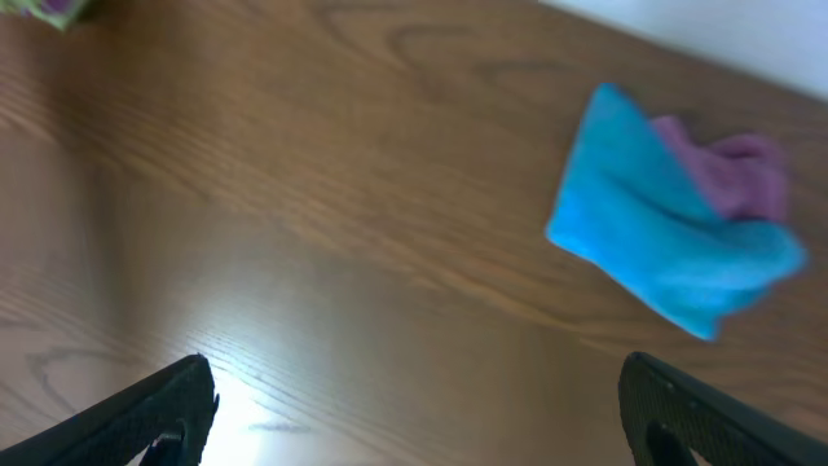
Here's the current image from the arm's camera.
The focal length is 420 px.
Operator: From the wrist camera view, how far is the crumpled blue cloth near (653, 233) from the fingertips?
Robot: The crumpled blue cloth near (653, 233) is 38.3 cm away.
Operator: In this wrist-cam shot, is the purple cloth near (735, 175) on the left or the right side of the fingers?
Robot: I'm going with right.
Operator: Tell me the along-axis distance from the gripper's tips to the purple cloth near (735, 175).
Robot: 31.9 cm ahead.
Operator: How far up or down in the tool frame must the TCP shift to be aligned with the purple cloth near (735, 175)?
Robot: The gripper's vertical error to the purple cloth near (735, 175), expressed in its own frame, is 4.6 cm down.
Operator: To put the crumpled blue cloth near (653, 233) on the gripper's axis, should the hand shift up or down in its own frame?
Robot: In gripper coordinates, pointing straight at the crumpled blue cloth near (653, 233) requires the gripper to move down.
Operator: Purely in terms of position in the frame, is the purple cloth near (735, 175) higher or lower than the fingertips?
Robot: In the frame, the purple cloth near (735, 175) appears higher than the fingertips.
